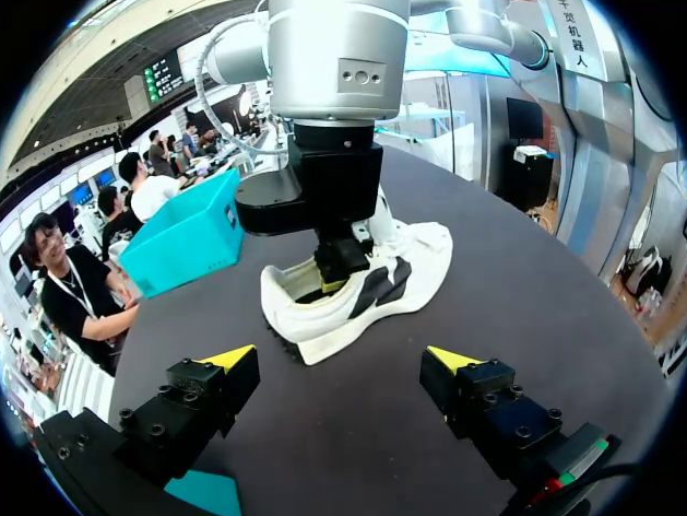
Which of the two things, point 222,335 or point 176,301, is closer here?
point 222,335

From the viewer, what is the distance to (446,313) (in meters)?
0.281

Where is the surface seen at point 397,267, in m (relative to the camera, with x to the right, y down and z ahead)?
(0.064, 0.011, 0.270)

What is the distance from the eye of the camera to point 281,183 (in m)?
0.175

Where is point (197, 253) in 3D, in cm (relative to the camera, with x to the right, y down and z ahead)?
(-31.0, -1.2, 42.0)

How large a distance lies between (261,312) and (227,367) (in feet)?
0.931

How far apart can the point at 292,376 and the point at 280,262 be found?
238mm

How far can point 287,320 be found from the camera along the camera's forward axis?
228mm

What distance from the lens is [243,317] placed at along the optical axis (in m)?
0.341

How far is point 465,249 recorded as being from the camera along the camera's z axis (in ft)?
1.195

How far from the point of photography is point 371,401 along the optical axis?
0.213m

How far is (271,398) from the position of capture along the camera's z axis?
230 millimetres

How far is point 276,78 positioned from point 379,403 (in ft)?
0.976

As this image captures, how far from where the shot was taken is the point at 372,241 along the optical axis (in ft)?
0.600

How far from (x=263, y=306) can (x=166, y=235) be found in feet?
1.068

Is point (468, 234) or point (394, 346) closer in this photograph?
point (394, 346)

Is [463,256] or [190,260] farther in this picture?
[190,260]

